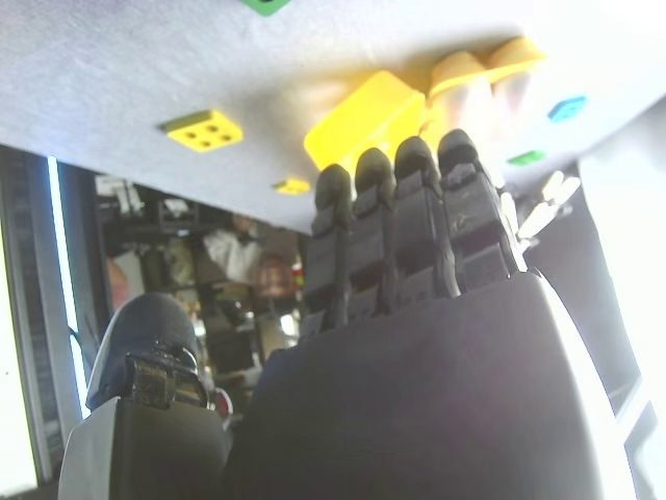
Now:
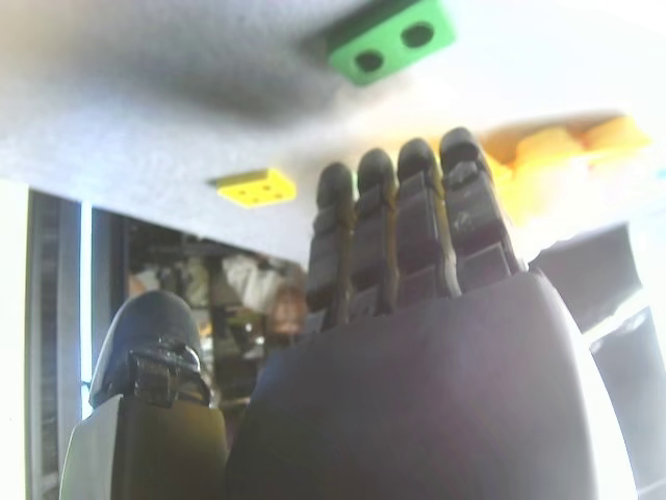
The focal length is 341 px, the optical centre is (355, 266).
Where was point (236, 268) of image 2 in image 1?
[217, 243]
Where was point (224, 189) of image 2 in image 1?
[173, 132]
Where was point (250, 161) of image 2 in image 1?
[191, 102]
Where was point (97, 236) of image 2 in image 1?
[69, 206]
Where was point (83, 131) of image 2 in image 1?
[36, 78]
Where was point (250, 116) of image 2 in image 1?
[179, 52]
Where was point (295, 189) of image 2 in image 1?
[241, 129]
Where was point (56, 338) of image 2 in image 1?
[42, 299]
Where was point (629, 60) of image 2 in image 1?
out of view
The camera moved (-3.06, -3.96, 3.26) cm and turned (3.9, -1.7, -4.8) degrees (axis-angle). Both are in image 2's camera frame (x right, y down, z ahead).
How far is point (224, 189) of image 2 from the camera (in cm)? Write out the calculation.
Match in image 1: (173, 132)
Lens distortion: small
Without the rotation = (173, 132) rotated by (-3.9, 1.7, 4.8) degrees = (200, 146)
Shift in y = 146 - 189 = -43 px
Pixels from centre = 146 - 266 = -120 px
Depth = (focal length * move down - pixels from centre * move ahead) / shift = (341 * (-3.96) - (-120) * 3.26) / (-43) = (-1350.36 - (-391.2)) / (-43) = -959.16 / (-43) = 22.3 cm
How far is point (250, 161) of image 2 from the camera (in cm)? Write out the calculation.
Match in image 1: (191, 102)
Lens distortion: small
Without the rotation = (191, 102) rotated by (-3.9, 1.7, 4.8) degrees = (221, 120)
Shift in y = 120 - 161 = -41 px
Pixels from centre = 120 - 266 = -146 px
Depth = (focal length * move down - pixels from centre * move ahead) / shift = (341 * (-3.96) - (-146) * 3.26) / (-41) = (-1350.36 - (-475.96)) / (-41) = -874.4 / (-41) = 21.3 cm
